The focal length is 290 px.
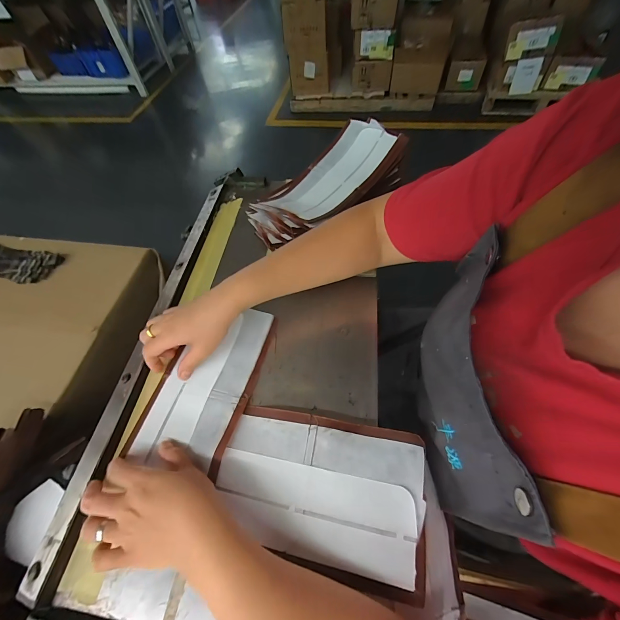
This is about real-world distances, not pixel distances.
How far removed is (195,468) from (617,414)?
320 mm

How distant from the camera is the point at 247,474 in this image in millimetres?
295

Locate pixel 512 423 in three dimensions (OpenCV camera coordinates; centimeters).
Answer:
(13.7, 7.7, 19.8)

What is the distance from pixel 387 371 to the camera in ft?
1.666

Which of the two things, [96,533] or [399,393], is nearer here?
[96,533]

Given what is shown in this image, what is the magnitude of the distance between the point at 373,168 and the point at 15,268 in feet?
2.659

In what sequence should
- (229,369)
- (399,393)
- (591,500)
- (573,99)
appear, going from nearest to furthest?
1. (591,500)
2. (573,99)
3. (229,369)
4. (399,393)

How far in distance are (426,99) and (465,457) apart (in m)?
2.678

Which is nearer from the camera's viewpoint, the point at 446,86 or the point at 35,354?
the point at 35,354

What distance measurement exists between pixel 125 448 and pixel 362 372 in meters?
0.277

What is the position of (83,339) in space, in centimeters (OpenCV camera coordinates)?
(-44.5, 5.8, 57.7)

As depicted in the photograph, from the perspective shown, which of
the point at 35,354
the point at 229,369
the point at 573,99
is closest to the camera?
the point at 573,99

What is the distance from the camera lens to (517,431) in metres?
0.194

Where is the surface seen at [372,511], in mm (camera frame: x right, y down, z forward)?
(55, 179, 261)

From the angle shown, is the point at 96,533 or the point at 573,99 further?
the point at 96,533

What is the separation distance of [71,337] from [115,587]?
471mm

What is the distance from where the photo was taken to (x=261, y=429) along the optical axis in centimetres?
31.6

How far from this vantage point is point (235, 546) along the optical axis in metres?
0.229

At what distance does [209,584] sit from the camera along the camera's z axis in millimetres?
209

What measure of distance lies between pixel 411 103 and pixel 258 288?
101.38 inches

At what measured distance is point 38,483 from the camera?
41.6 centimetres

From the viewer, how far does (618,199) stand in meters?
0.169

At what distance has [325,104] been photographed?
2.403m
